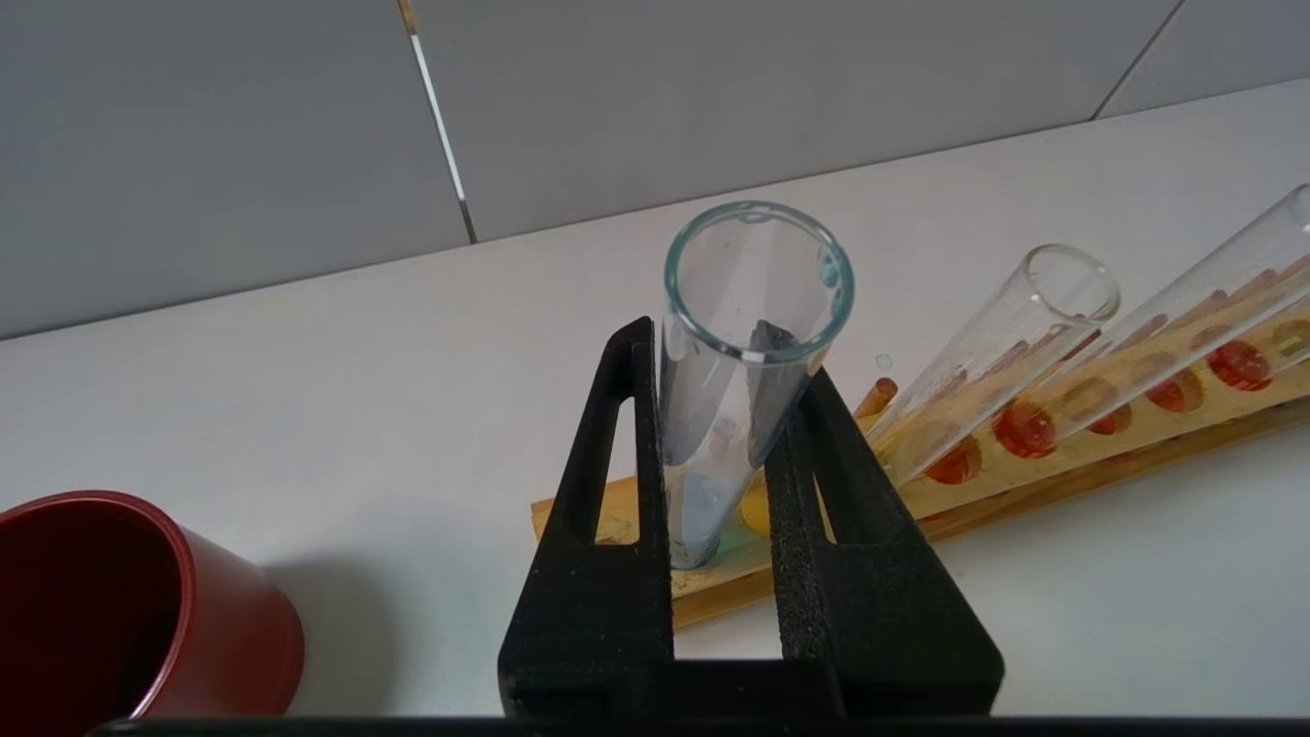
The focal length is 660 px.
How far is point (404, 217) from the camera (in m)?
0.331
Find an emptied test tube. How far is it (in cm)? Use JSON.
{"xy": [1048, 336], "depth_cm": 12.0}
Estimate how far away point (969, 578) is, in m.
0.280
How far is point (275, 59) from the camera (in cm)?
24.5
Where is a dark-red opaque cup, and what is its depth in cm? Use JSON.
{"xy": [147, 622], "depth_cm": 25.2}
